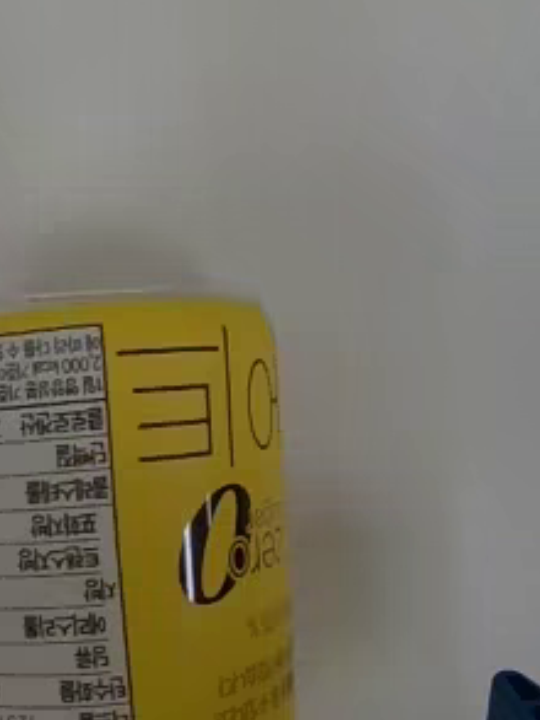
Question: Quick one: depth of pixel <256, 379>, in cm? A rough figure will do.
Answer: 14 centimeters

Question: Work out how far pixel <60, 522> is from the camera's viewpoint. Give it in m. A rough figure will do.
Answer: 0.13 meters

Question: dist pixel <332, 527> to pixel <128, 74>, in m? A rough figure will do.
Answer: 0.10 meters

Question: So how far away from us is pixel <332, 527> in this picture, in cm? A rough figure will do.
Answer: 19 centimeters

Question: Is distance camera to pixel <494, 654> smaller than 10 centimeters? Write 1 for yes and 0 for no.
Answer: 0

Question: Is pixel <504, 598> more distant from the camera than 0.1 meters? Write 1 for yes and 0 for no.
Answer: 1

